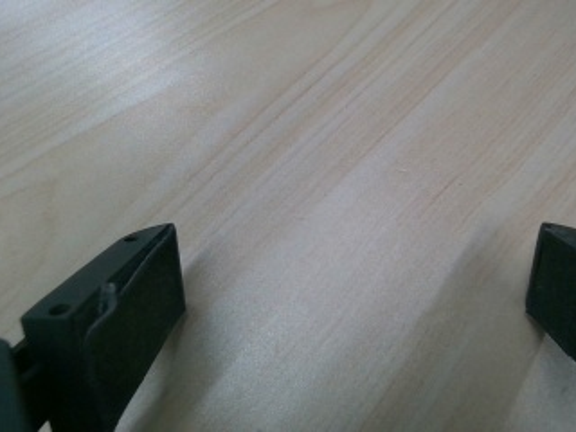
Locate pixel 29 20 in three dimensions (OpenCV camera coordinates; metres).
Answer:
(-0.102, -0.077, 0.162)

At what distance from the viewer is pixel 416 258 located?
4.31 inches

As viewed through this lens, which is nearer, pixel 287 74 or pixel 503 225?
pixel 503 225

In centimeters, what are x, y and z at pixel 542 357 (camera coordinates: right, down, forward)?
(6.6, 3.7, 9.6)

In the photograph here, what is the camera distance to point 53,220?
12.2 cm

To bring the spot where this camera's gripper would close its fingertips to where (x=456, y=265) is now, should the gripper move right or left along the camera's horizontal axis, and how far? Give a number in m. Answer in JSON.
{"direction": "right", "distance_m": 0.030}

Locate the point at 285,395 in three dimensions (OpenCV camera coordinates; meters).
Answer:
(0.000, 0.044, 0.097)

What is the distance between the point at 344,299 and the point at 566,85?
0.113 m

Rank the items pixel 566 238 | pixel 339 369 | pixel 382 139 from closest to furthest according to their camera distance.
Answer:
pixel 566 238 → pixel 339 369 → pixel 382 139

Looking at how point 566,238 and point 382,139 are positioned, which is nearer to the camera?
point 566,238

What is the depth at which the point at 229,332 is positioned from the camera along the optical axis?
10.4cm

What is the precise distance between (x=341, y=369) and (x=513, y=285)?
0.054m

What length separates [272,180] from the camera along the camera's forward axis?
123mm

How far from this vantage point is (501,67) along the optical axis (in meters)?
0.138

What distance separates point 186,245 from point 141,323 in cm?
4.3

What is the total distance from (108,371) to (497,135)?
12.7 cm

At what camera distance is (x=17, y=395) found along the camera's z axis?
0.162 ft

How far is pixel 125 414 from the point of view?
0.097 meters

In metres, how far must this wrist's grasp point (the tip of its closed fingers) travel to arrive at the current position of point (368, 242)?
0.005

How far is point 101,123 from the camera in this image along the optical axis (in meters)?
0.137

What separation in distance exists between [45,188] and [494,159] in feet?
0.466

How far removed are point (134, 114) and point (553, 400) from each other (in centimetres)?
15.0

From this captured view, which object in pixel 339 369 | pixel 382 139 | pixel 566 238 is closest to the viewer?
pixel 566 238

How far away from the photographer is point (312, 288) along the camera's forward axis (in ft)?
0.354

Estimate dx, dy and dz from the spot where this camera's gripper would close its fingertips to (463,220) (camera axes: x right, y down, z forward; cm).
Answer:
(3.4, -0.6, 0.1)

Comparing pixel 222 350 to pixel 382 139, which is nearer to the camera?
pixel 222 350

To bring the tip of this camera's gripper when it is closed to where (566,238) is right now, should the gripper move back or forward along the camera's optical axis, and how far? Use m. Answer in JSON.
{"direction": "back", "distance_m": 0.037}
